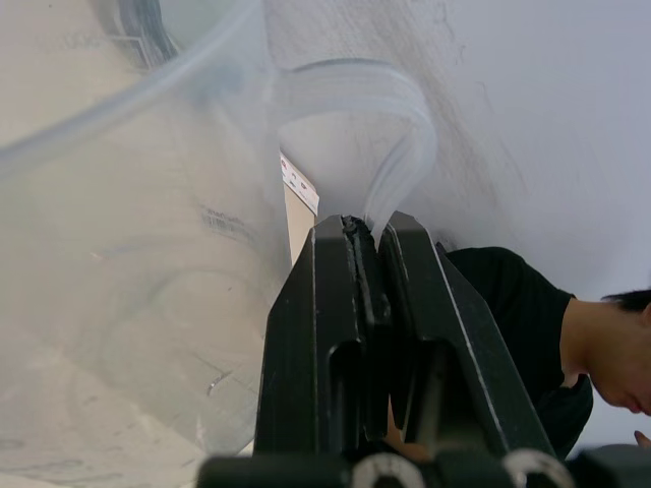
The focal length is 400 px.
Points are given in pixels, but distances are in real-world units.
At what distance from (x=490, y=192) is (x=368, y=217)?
71.1 cm

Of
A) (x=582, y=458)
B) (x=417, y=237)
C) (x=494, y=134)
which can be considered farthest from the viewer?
(x=494, y=134)

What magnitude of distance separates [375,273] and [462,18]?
0.59 m

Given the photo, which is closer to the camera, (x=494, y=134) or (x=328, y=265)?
(x=328, y=265)

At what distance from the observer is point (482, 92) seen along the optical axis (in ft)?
1.97

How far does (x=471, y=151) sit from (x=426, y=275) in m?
0.66

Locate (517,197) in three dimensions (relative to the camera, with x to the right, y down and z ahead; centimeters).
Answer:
(35.1, -8.0, 72.8)

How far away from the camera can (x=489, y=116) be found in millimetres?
626

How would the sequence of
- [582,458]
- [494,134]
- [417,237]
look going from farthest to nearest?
[494,134] → [417,237] → [582,458]

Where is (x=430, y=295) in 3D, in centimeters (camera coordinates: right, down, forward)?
(1.6, 0.8, 6.2)

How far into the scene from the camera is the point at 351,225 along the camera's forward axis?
7.6 cm

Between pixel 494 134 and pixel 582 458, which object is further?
pixel 494 134

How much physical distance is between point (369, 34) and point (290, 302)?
577 mm

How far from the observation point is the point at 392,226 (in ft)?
0.23

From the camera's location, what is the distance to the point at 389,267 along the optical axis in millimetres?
67

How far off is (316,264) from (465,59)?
0.60 m

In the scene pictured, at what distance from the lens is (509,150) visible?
0.67 metres

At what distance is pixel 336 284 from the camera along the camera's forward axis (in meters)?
0.06

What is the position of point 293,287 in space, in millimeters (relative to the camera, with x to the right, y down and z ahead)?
(-5, 7, 63)

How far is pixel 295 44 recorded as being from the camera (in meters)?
0.56

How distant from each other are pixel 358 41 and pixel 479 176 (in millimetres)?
313

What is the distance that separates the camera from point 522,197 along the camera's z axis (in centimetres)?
72.8
